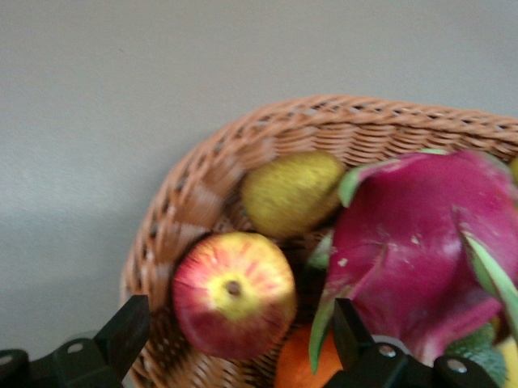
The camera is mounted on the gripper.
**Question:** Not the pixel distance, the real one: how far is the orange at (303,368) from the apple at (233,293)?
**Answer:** 6.2 cm

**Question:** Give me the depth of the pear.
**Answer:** 17.8 cm

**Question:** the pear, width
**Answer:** 6.4 cm

